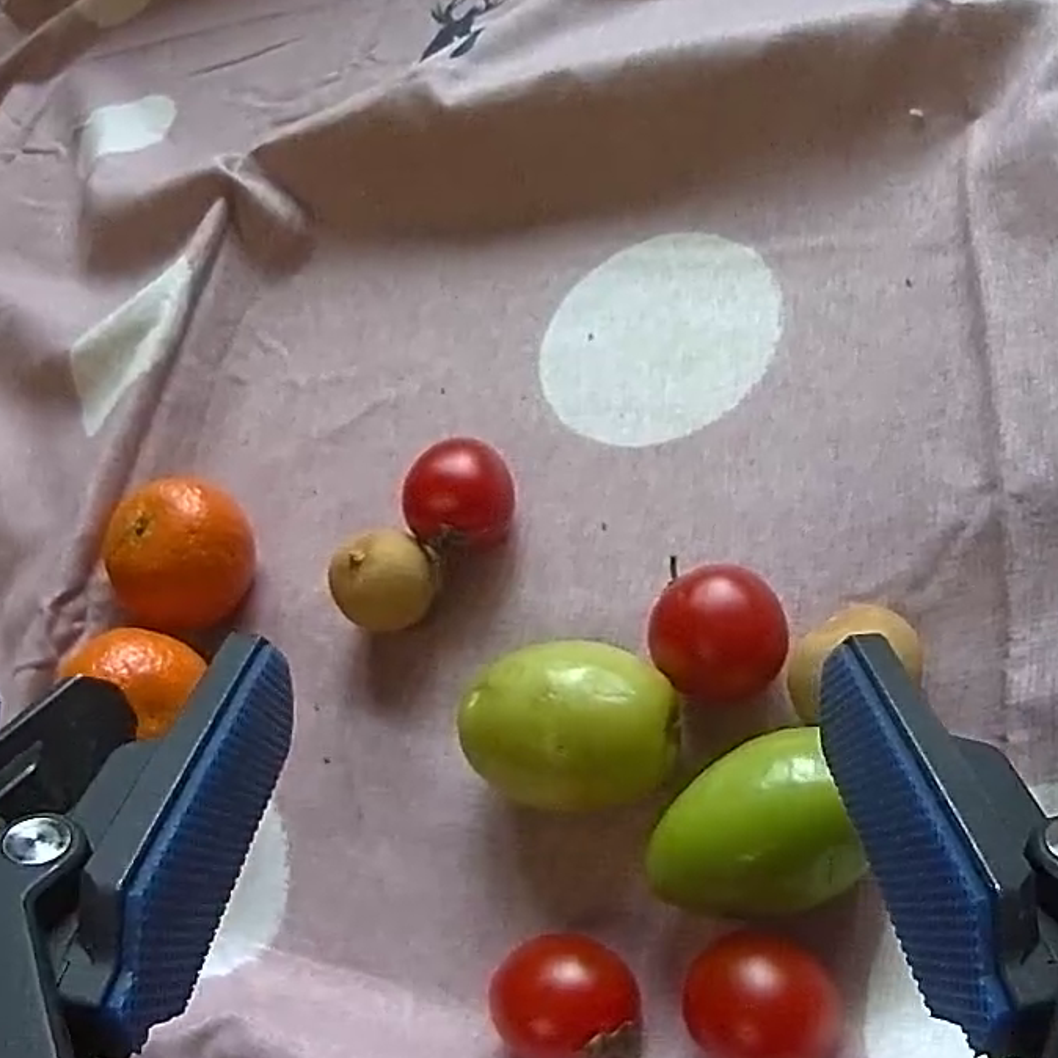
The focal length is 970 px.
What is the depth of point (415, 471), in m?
0.237
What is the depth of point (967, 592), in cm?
18.1
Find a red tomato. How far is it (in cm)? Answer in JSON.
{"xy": [718, 633], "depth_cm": 18.5}
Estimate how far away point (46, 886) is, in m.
0.066
